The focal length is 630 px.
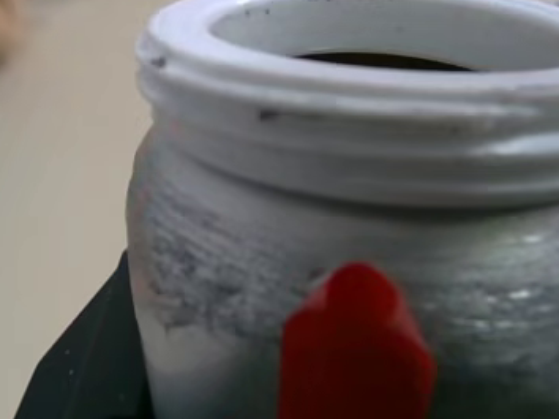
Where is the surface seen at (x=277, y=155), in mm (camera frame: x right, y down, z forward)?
(0, -5, 55)

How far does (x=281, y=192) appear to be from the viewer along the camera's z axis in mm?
56

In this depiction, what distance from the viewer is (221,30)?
0.204 ft

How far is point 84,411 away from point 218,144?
28mm

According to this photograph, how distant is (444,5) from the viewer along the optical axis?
0.219 ft

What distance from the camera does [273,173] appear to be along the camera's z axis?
55mm

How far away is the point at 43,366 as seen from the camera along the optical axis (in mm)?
66

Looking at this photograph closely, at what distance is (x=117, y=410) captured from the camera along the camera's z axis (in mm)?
60

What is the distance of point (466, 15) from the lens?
66mm

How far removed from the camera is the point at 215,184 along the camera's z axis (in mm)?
57

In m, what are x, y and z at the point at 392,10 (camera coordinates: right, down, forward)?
(0.013, -0.022, 0.068)

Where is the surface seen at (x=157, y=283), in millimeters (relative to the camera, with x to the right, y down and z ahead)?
(-11, 7, 58)

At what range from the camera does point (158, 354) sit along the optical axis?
0.06m
